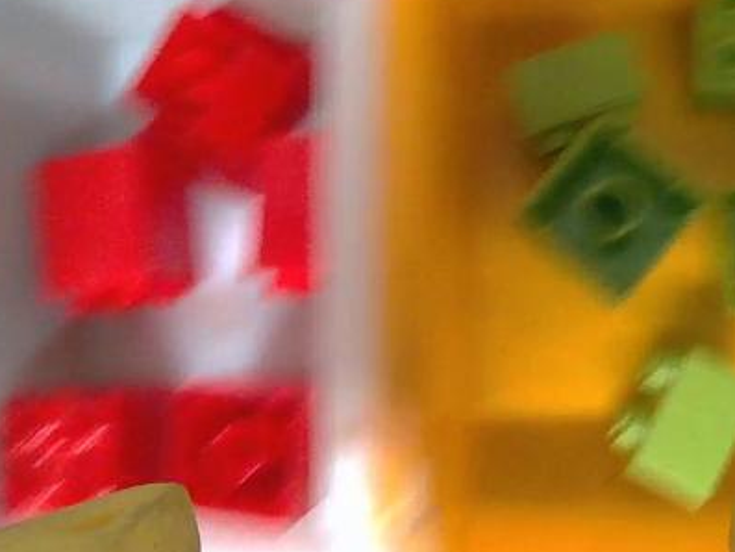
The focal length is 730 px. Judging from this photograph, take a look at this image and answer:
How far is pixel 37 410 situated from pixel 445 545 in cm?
11.3

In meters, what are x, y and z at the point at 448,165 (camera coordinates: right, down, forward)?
(0.019, -0.026, 0.166)

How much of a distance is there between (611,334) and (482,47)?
9.2cm

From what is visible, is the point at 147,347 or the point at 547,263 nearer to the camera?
the point at 547,263

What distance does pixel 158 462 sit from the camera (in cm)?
20.2

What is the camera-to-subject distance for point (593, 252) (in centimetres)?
16.3

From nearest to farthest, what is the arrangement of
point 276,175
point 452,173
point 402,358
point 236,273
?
point 402,358 → point 452,173 → point 276,175 → point 236,273

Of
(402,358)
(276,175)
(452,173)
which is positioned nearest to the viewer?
(402,358)

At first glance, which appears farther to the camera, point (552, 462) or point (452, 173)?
point (552, 462)

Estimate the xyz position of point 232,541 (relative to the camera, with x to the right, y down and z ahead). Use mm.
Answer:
(-32, 64, 183)

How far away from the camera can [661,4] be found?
19.4 centimetres

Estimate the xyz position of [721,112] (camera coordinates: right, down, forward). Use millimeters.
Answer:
(100, -46, 192)

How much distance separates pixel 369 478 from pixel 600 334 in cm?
9.2

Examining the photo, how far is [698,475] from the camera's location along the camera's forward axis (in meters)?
0.162

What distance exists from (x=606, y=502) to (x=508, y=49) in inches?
5.21

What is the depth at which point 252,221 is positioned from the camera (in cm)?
19.5

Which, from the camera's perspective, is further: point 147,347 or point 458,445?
point 147,347

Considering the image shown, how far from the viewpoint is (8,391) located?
0.205 metres

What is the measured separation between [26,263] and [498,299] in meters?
0.132

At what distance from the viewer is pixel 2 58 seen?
7.97 inches

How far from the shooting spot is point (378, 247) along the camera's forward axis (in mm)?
140

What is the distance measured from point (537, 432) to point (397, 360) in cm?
8.2

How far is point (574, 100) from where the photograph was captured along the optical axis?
175 millimetres
